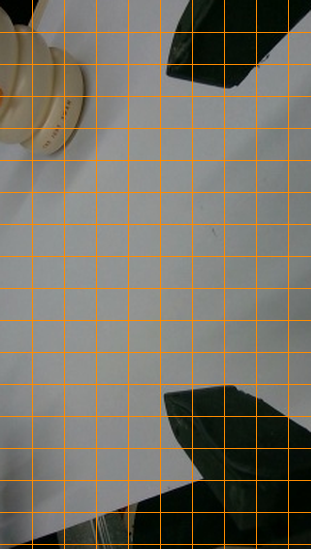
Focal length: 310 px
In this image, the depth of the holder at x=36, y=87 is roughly 0.256 m.
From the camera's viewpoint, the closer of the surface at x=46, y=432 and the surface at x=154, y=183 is the surface at x=154, y=183.
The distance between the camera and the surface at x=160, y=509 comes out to 0.319 m.
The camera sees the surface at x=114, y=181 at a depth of 0.261 m.
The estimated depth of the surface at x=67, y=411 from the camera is 0.286 m.
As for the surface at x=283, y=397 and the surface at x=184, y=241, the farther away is the surface at x=184, y=241.
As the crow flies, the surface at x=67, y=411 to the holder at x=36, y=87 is 0.285 m.
